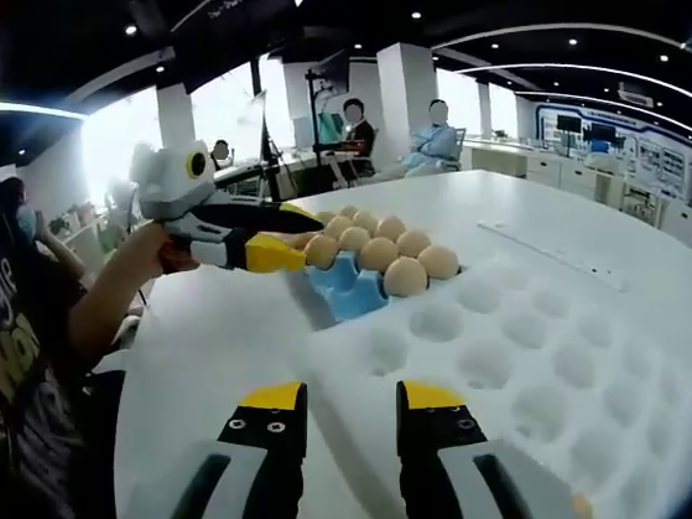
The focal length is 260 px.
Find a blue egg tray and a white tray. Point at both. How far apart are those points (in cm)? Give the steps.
Blue egg tray: pixel (344, 286), depth ≈ 26.1 cm
White tray: pixel (532, 338), depth ≈ 15.6 cm
Difference in the image plane ≈ 14.8 cm
Depth difference = 26.1 − 15.6 = 10.5 cm
Distance = √(difference in the image plane² + depth difference²) = √(14.8² + 10.5²) = 18.1 cm
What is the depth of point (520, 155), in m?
2.478
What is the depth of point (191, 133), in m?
3.494
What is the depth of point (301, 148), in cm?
401.6
